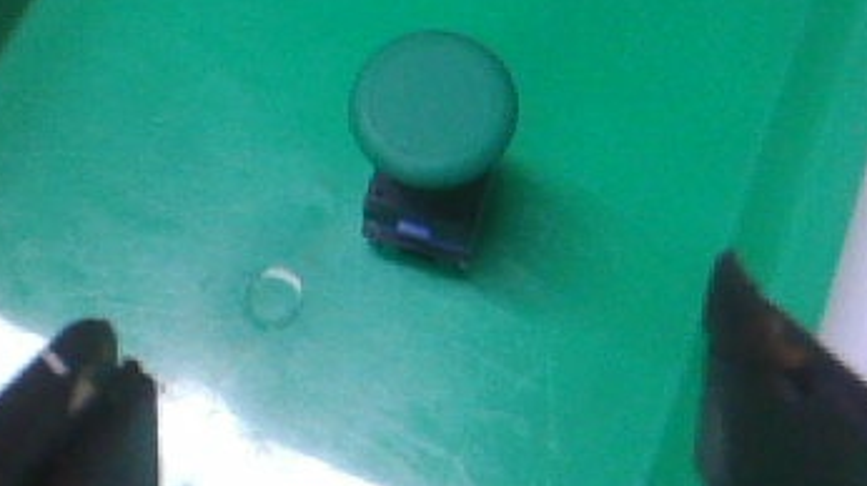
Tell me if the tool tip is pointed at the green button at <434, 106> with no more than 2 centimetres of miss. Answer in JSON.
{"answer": false}

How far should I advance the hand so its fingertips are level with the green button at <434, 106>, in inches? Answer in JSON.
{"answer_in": 6.1}

